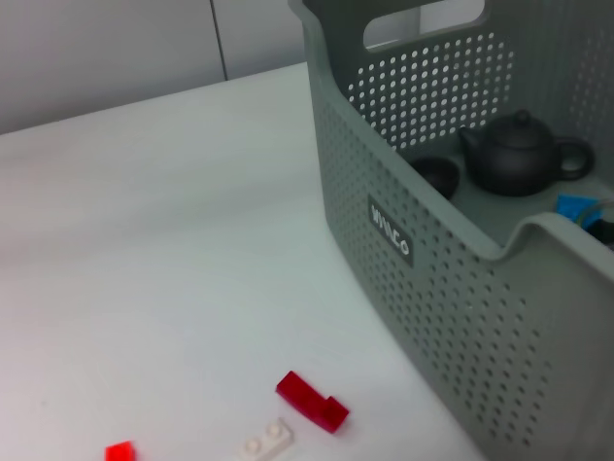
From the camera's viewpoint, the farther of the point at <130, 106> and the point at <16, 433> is the point at <130, 106>.
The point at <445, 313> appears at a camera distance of 31.8cm.
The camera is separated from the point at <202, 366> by 41.7cm.
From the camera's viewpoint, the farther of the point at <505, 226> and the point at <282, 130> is the point at <282, 130>.
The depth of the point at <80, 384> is 41.6cm.
